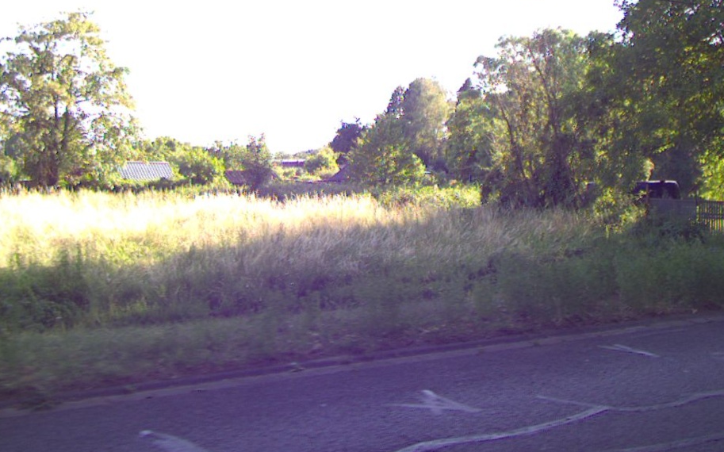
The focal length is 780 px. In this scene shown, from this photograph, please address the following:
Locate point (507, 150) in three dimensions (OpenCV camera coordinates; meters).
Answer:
(6.09, -3.09, 33.18)

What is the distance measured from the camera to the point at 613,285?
911 cm

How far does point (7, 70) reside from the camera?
40.8m

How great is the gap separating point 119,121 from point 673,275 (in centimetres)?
4015

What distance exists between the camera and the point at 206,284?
47.2ft

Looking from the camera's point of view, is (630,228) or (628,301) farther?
(630,228)

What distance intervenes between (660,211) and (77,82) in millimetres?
31755

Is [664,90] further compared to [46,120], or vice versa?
[46,120]

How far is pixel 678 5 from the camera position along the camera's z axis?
28.7 m

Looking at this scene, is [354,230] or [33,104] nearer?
[354,230]

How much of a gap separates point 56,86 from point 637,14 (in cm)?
2898

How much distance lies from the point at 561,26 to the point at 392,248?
50.9 m

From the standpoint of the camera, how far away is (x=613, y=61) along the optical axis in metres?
29.5

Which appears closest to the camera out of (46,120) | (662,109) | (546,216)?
(546,216)

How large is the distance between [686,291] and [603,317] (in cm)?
153

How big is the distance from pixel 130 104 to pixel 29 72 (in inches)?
303

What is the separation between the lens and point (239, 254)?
15.9m

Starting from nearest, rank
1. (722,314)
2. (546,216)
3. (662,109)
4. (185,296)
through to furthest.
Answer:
(722,314), (185,296), (546,216), (662,109)

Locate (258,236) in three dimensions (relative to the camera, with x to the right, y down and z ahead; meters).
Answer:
(-2.45, 0.22, 18.26)

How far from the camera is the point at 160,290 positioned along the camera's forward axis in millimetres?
13808

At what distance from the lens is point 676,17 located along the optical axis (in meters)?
27.3

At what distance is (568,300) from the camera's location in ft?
24.9

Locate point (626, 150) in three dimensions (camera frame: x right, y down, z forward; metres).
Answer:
(9.18, -2.59, 27.84)
